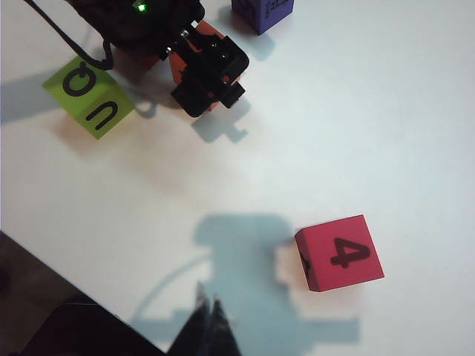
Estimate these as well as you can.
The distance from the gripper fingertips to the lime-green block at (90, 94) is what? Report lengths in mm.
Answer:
roughly 273 millimeters
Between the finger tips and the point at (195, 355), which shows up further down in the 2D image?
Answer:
the point at (195, 355)
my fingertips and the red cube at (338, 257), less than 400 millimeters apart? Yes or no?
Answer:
yes
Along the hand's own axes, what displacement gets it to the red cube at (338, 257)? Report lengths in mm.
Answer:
right by 81 millimeters / down by 109 millimeters / forward by 130 millimeters
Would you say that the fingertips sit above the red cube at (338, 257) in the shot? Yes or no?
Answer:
no
